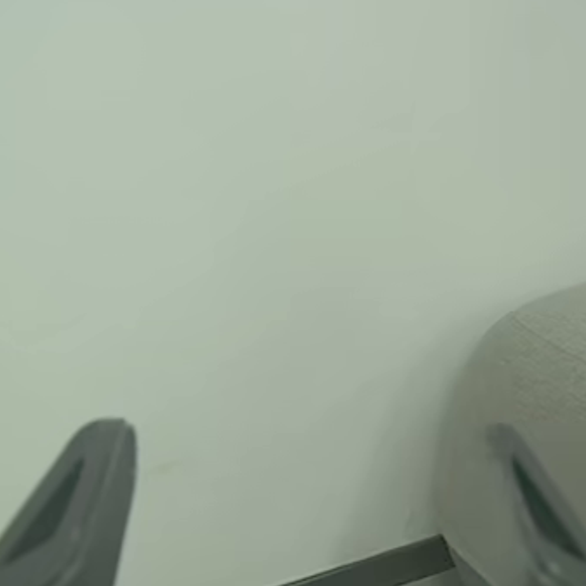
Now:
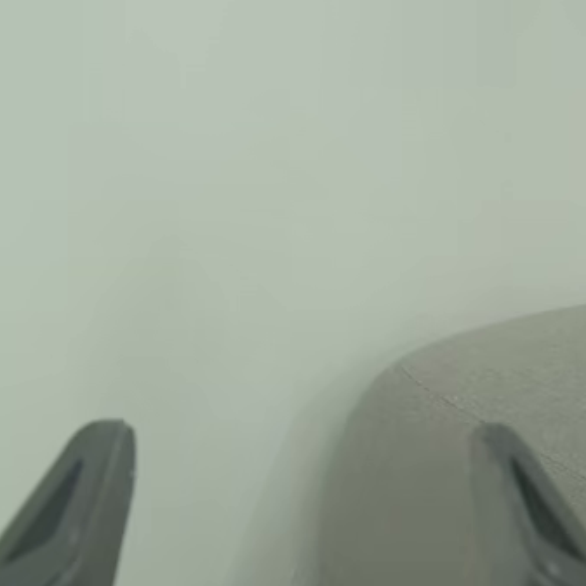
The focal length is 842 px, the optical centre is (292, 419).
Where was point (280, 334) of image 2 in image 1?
[401, 287]
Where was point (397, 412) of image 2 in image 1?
[511, 358]
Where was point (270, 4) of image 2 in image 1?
out of view
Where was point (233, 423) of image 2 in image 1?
[356, 370]
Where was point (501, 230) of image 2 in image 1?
out of view
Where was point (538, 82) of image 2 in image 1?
out of view
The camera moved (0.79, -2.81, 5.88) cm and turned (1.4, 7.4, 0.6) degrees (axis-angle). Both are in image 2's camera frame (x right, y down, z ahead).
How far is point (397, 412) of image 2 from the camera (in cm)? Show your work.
Match in image 1: (511, 358)
Lens distortion: small
Corrected for the turn = (511, 358) rotated by (-1.4, -7.4, -0.6) degrees = (397, 378)
Shift in y = 378 − 412 = -34 px
Pixels from centre = 378 − 419 = -41 px
Depth = (focal length × move down − pixels from centre × move ahead) / shift = (842 × (-2.81) − (-41) × 5.88) / (-34) = (-2366.02 − (-241.08)) / (-34) = -2124.94 / (-34) = 62.5 cm
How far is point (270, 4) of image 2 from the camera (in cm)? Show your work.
Match in image 1: out of view, so can't triangulate
Depth ≈ 55.8 cm
